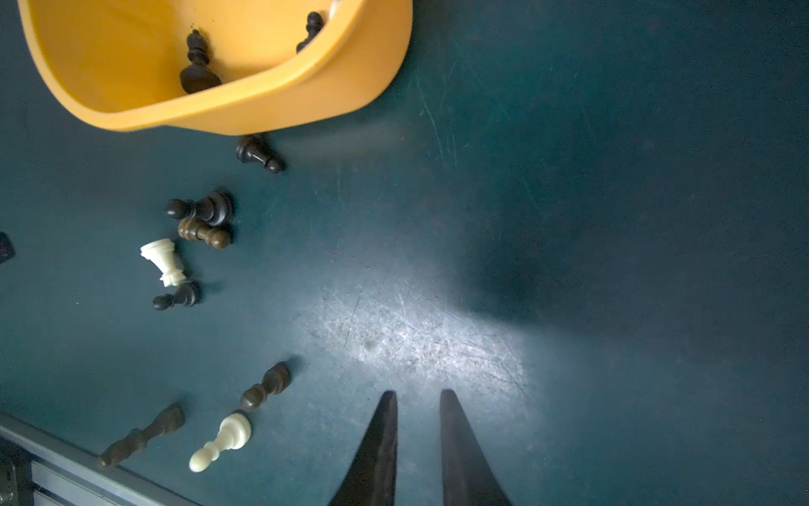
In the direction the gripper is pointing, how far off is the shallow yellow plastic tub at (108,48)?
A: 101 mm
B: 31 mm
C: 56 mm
A

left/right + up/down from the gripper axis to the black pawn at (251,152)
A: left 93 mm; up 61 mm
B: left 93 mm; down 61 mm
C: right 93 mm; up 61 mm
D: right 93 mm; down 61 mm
A

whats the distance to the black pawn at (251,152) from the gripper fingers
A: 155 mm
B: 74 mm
A

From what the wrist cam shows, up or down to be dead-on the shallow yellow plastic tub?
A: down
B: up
B

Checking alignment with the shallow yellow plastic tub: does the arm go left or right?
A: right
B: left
B

